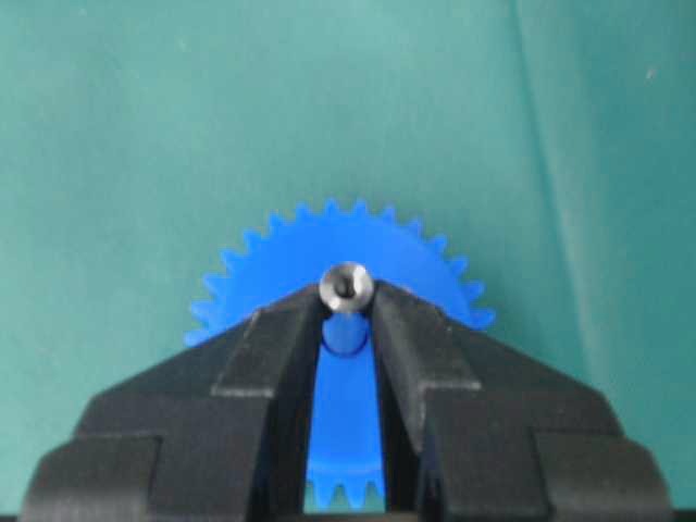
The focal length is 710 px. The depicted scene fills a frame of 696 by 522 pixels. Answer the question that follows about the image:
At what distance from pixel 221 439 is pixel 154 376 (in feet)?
0.064

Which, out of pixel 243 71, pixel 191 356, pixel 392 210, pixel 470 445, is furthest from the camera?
pixel 243 71

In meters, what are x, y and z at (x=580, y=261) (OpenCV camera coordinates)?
(0.077, -0.003, 0.231)

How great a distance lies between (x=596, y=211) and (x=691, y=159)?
39 millimetres

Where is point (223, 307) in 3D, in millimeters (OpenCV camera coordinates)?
(-32, 10, 187)

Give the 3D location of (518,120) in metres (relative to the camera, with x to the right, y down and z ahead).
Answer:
(0.060, -0.052, 0.244)

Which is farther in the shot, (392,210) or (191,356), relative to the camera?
(392,210)

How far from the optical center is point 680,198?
0.237 m

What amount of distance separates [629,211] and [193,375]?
185 millimetres

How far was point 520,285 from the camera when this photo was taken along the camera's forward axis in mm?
229

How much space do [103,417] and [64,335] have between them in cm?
15.3

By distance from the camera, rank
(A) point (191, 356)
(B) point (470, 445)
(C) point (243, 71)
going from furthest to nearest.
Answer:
(C) point (243, 71)
(A) point (191, 356)
(B) point (470, 445)

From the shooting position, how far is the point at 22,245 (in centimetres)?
23.2

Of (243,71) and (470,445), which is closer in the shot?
(470,445)

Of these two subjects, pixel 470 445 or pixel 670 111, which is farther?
pixel 670 111

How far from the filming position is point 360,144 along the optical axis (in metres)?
0.242

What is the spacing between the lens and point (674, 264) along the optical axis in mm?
231

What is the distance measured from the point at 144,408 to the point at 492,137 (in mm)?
186

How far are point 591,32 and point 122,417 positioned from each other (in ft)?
0.755

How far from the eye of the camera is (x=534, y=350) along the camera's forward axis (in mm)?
223

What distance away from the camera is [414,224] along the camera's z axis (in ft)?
0.659

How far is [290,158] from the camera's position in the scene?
24.1 centimetres

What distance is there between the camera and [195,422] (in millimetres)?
82
